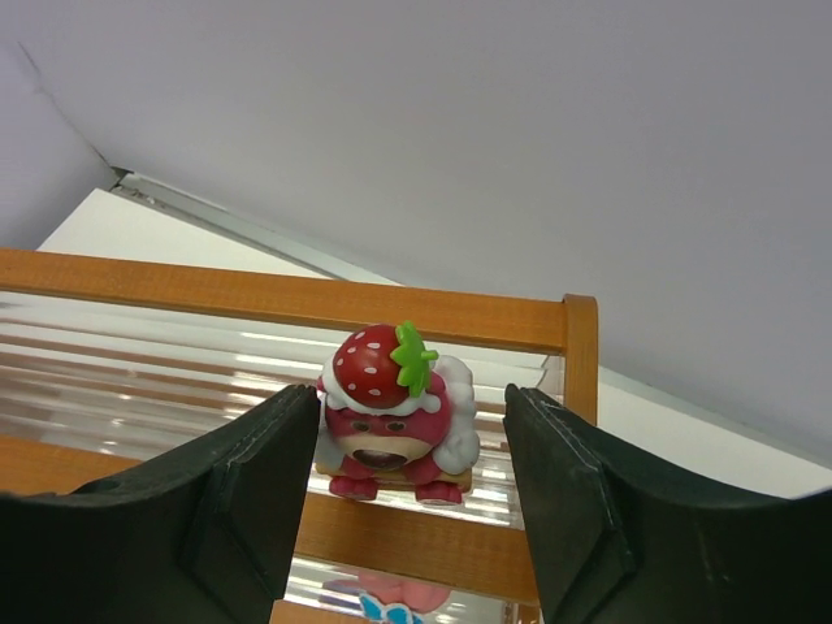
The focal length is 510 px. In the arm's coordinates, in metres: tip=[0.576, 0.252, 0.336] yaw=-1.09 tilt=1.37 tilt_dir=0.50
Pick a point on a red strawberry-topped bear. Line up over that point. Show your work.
Red strawberry-topped bear: pixel (390, 412)
Spot straight below the gripper: (403, 374)
Gap right in the picture: about -0.002 m
Gap up in the picture: about -0.016 m
Picture right, in the arm's axes = (cos(yaw), sin(yaw)) = (cos(-1.09), sin(-1.09)) = (0.462, -0.887)
Picture up, in the arm's axes = (-sin(yaw), cos(yaw)) = (0.887, 0.462)
Move = gap right * picture right + gap up * picture up = -0.002 * (0.462, -0.887) + (-0.016) * (0.887, 0.462) = (-0.015, -0.006) m
Goal = tip + move = (0.576, 0.252) + (-0.015, -0.006) = (0.561, 0.246) m
Length of the move = sqrt((-0.015)^2 + (-0.006)^2) = 0.016 m
Lined up to begin with (within 0.02 m)? 0.016 < 0.02, so yes
